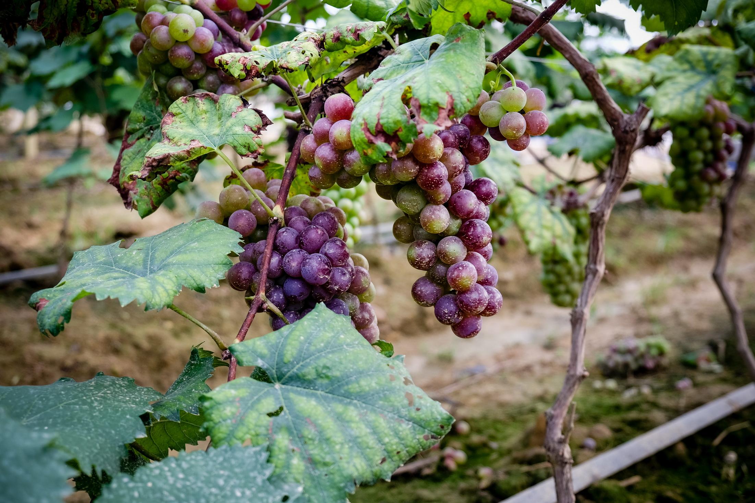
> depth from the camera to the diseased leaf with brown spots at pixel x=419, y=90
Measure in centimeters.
36
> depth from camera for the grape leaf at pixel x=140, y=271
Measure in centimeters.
41
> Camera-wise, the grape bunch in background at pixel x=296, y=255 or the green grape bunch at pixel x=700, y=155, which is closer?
grape bunch in background
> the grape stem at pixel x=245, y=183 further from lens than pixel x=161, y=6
No.
